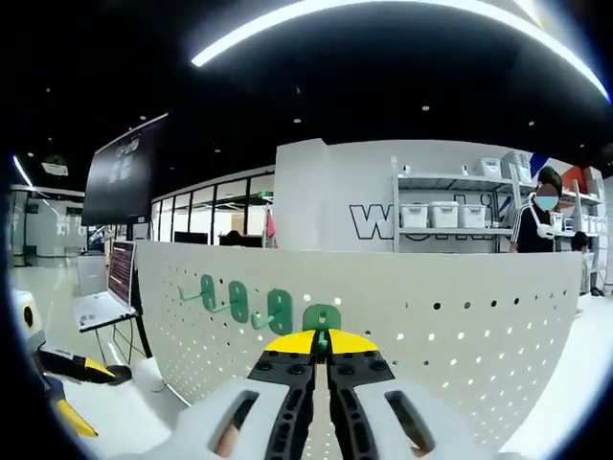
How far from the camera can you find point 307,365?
69mm

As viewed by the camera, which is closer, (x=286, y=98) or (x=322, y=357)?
(x=322, y=357)

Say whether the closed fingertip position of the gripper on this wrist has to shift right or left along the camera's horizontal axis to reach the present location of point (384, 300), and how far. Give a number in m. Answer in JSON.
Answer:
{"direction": "right", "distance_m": 0.038}

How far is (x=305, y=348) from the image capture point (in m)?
0.085

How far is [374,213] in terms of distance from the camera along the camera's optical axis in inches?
99.50

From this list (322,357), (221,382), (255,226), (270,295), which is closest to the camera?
(322,357)

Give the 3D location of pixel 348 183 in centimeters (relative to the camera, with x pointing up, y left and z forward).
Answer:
(70.7, -40.7, 265.9)

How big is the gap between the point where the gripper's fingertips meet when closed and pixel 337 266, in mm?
41

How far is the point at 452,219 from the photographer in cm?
167.9

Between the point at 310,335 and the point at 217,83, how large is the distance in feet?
8.625

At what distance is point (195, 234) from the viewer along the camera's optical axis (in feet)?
8.302

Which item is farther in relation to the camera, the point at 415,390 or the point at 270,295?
the point at 270,295

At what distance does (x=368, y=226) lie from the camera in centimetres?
254.7

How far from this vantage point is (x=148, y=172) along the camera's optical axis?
1.361 ft

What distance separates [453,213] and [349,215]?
1340 mm

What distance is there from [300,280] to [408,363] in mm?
117

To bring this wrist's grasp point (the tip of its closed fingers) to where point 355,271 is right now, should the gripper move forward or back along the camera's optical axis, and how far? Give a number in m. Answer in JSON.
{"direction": "forward", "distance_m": 0.021}

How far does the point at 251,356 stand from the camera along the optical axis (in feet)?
0.605

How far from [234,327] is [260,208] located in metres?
3.653

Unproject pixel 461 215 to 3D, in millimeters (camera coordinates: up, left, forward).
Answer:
(212, -1458, 1689)

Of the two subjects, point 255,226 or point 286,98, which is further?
point 255,226

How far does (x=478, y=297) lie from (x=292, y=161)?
2.960 metres

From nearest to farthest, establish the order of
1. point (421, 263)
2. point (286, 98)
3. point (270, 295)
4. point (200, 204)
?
point (421, 263), point (270, 295), point (286, 98), point (200, 204)

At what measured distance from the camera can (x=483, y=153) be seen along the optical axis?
76.86 inches

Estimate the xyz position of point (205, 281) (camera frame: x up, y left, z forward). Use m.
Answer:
(-0.054, 0.133, 0.209)

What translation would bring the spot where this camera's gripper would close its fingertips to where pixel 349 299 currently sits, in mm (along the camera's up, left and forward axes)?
(6, -13, 22)

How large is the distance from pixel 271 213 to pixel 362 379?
9.521 ft
